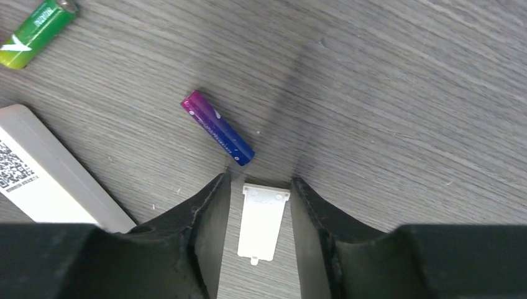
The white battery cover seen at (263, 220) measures 25 millimeters across.
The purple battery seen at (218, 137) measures 10 millimeters across.
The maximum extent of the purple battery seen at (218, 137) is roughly 42 millimeters.
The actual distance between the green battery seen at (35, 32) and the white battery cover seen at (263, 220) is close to 144 millimeters.
